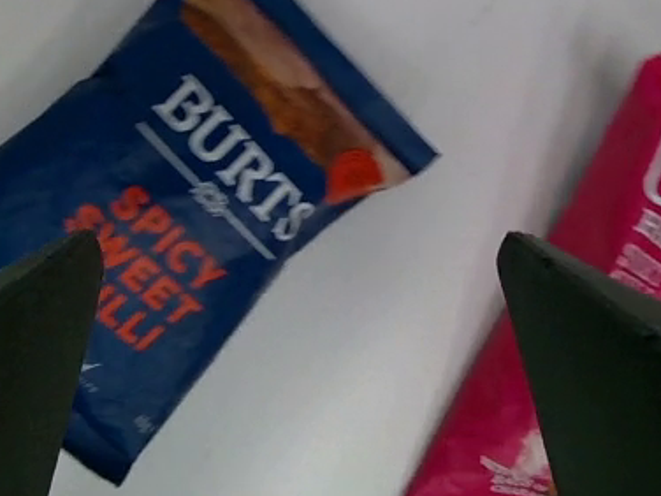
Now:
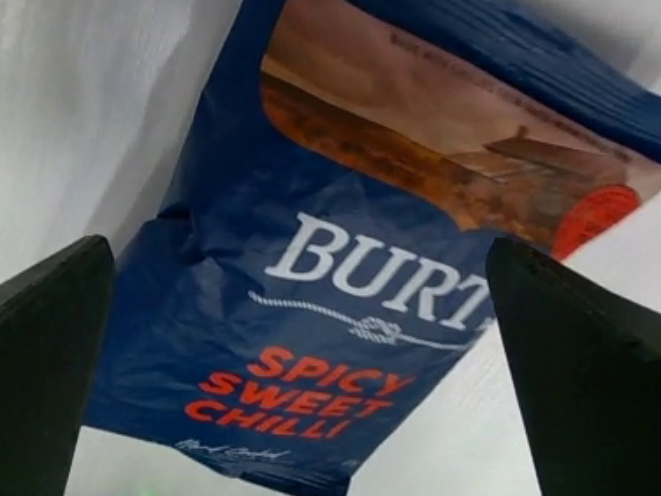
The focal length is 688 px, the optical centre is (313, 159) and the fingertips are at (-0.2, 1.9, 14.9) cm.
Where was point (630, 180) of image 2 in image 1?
[376, 155]
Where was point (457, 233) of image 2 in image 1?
[274, 133]
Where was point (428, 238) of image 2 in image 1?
[255, 128]
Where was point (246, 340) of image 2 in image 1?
[122, 167]
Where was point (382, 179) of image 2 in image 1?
[235, 75]
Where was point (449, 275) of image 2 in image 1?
[264, 164]
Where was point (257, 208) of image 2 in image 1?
[160, 62]
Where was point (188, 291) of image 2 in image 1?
[93, 102]
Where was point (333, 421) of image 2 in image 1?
[149, 318]
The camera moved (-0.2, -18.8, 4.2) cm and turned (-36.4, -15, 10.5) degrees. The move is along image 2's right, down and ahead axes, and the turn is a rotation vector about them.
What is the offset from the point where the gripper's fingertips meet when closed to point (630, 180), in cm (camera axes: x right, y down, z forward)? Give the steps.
Same point in image 1: (376, 155)
Lens distortion: small
Corrected for the turn = (376, 155) rotated by (36.4, 15, -10.5) degrees = (563, -414)
Disparity in y = -414 − 180 = -594 px
Pixels from centre = -414 − 159 = -573 px
Depth = (focal length × move down − pixels from centre × move ahead) / disparity = (688 × (-18.8) − (-573) × 4.2) / (-594) = (-12934.4 − (-2406.6)) / (-594) = -10527.8 / (-594) = 17.7 cm
Right of the camera = (x − centre x) × depth / focal length = (630 − 313) × 17.7 / 688 = 8.2 cm
Down from the camera = (y − centre y) × depth / focal length = (180 − 159) × 17.7 / 688 = 0.5 cm
Offset = (right, down, depth) − fingertips = (8.2, 0.5, 17.7) − (-0.2, 1.9, 14.9) = (8.4, -1.4, 2.8) cm
Is that point where the fingertips would close? no
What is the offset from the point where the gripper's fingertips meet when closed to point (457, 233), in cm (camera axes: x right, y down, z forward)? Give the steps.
Same point in image 1: (274, 133)
Lens distortion: small
Corrected for the turn = (274, 133) rotated by (36.4, 15, -10.5) degrees = (421, -405)
Disparity in y = -405 − 233 = -638 px
Pixels from centre = -405 − 159 = -564 px
Depth = (focal length × move down − pixels from centre × move ahead) / disparity = (688 × (-18.8) − (-564) × 4.2) / (-638) = (-12934.4 − (-2368.8)) / (-638) = -10565.6 / (-638) = 16.6 cm
Right of the camera = (x − centre x) × depth / focal length = (457 − 313) × 16.6 / 688 = 3.5 cm
Down from the camera = (y − centre y) × depth / focal length = (233 − 159) × 16.6 / 688 = 1.8 cm
Offset = (right, down, depth) − fingertips = (3.5, 1.8, 16.6) − (-0.2, 1.9, 14.9) = (3.7, -0.1, 1.7) cm
Is that point where the fingertips would close? maybe
